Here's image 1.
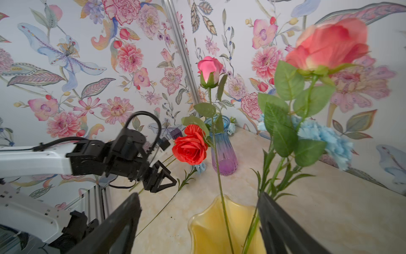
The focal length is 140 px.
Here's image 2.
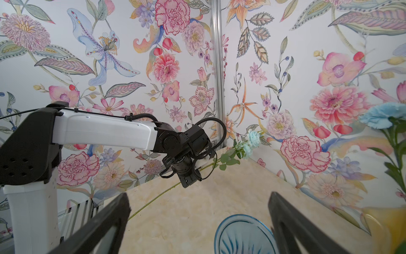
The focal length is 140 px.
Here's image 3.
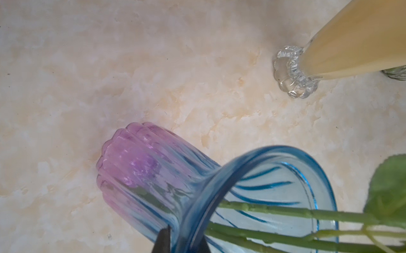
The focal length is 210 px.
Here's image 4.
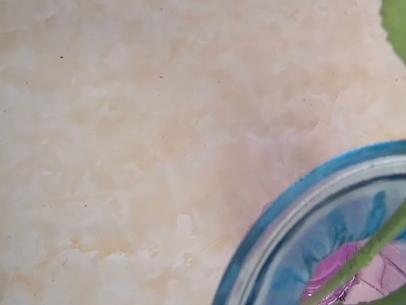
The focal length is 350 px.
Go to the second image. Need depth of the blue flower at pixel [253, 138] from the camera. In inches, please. 21.0
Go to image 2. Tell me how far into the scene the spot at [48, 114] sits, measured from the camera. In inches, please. 8.0
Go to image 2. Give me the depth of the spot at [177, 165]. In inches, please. 13.9
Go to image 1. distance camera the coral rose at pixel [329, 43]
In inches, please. 6.5
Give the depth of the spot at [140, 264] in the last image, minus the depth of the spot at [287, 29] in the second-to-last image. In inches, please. -4.2
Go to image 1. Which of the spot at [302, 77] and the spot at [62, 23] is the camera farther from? spot at [62, 23]
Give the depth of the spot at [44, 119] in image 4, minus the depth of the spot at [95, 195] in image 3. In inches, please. 2.8
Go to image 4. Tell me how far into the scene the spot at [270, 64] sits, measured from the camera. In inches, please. 12.0
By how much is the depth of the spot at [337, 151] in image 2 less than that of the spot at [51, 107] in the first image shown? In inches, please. 6.4
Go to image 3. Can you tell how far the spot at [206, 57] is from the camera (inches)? 13.6
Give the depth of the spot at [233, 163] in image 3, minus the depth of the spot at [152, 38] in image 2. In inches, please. -20.5
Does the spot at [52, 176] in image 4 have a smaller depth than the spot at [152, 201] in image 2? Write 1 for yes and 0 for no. 1
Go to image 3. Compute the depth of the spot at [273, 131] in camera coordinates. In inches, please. 14.6
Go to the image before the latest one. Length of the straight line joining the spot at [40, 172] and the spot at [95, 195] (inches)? 2.8
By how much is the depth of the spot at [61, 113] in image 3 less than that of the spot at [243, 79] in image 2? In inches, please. 16.7
